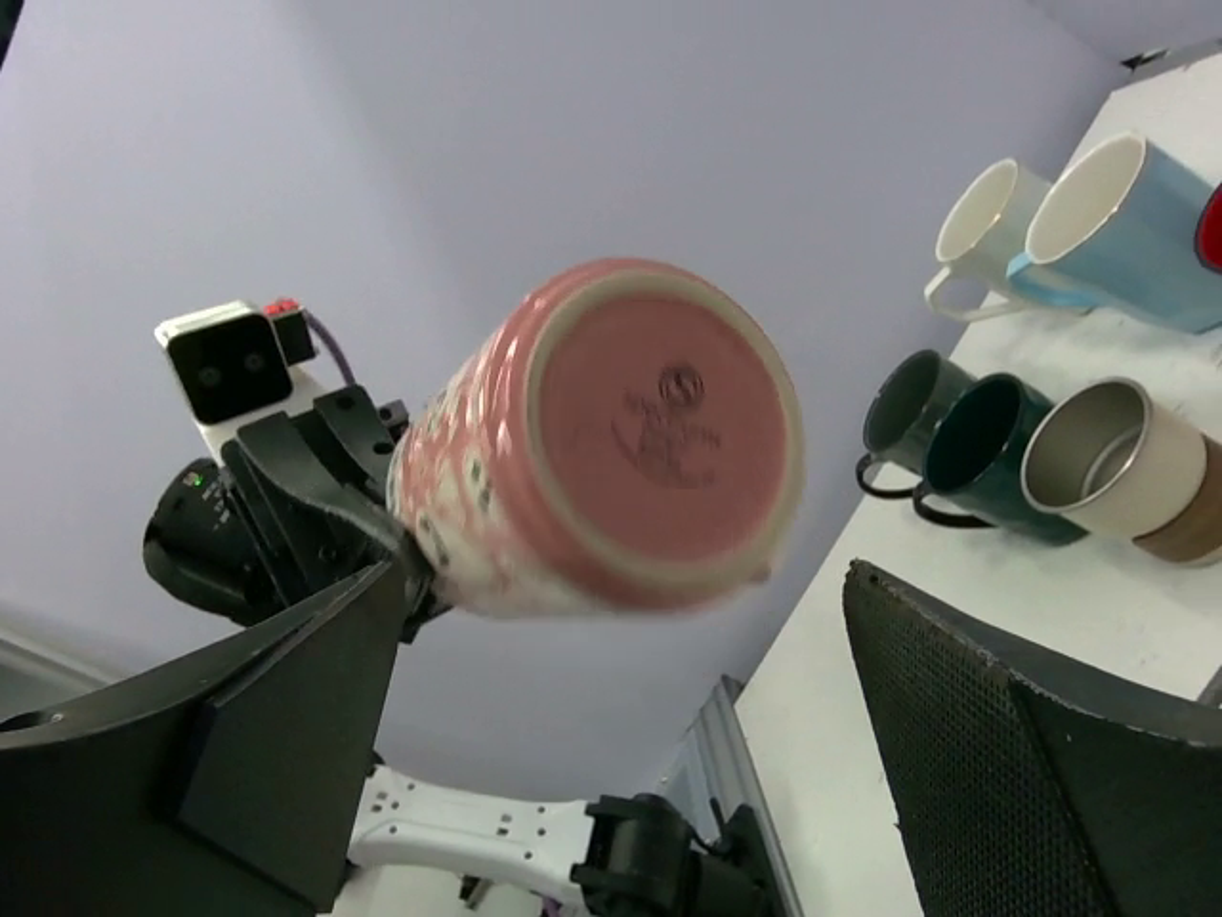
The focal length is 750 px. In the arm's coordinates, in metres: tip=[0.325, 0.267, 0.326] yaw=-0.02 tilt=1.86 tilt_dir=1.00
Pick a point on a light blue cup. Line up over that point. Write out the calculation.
Light blue cup: at (1129, 220)
Going straight down, the gripper lands at: (619, 560)
Offset right in the picture ≈ 0.208 m
Offset up in the picture ≈ 0.282 m
Picture right, in the arm's axes = (cos(yaw), sin(yaw)) = (cos(-0.02), sin(-0.02)) = (1.000, -0.020)
Picture up, in the arm's axes = (-sin(yaw), cos(yaw)) = (0.020, 1.000)
Move = offset right × picture right + offset up × picture up = 0.208 × (1.000, -0.020) + 0.282 × (0.020, 1.000) = (0.214, 0.278) m
Target = tip + move = (0.325, 0.267) + (0.214, 0.278) = (0.539, 0.545) m
Length of the move = √(0.214² + 0.278²) = 0.351 m
Already lined up (within 0.02 m)? 0.351 ≥ 0.02, so no
